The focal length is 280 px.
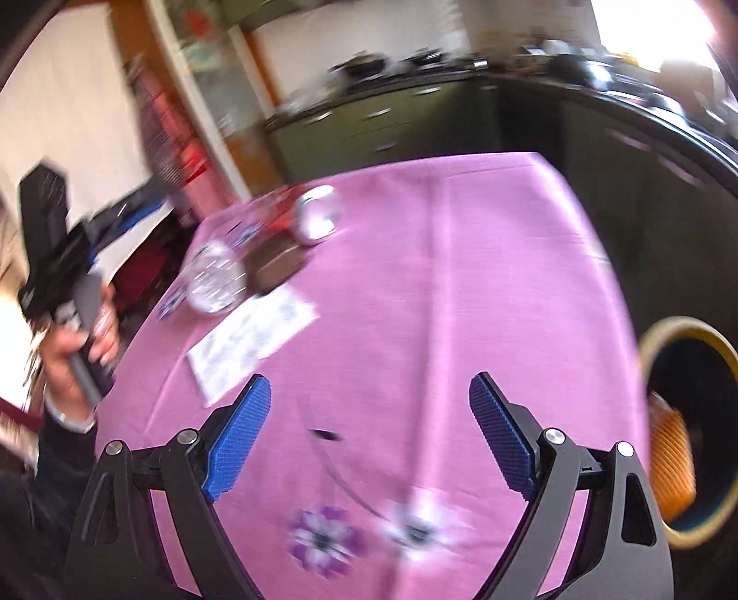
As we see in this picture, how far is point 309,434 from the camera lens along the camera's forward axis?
0.186 meters

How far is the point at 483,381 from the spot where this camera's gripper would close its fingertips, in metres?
0.054

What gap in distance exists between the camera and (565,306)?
189 mm

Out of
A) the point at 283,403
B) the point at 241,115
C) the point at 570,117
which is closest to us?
the point at 283,403

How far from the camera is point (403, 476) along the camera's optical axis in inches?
5.89

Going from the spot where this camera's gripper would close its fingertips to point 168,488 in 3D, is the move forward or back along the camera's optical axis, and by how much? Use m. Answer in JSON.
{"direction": "back", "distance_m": 0.084}

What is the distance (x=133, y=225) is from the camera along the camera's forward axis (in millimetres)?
161

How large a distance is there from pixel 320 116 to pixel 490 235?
1591 mm

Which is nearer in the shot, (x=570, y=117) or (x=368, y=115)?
(x=570, y=117)

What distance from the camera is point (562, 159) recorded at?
0.714 m

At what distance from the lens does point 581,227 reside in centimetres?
24.5

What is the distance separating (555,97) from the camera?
578 millimetres

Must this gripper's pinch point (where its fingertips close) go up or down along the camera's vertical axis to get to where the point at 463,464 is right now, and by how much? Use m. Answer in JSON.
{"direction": "down", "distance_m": 0.059}

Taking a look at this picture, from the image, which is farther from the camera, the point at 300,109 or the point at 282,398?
the point at 300,109

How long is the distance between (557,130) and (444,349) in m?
0.980

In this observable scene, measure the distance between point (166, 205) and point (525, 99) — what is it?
165.0 cm

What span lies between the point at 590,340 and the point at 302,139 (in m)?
1.792

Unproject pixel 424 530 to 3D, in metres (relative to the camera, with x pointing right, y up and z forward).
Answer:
(0.034, -0.130, 0.122)

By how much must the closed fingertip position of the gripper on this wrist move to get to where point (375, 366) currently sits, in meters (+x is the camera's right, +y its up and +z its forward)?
(0.006, -0.011, 0.081)

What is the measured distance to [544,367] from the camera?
165mm

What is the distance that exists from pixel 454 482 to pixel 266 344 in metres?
0.200

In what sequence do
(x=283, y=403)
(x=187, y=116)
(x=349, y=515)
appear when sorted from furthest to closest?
(x=187, y=116) > (x=283, y=403) > (x=349, y=515)

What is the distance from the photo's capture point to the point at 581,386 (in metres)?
0.145

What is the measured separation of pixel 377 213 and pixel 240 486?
33.7 cm

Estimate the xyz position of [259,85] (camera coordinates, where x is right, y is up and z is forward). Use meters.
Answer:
(-0.715, 1.473, 1.387)

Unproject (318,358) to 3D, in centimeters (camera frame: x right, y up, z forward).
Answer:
(-3.9, -4.5, 23.1)

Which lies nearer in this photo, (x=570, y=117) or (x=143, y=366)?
(x=143, y=366)
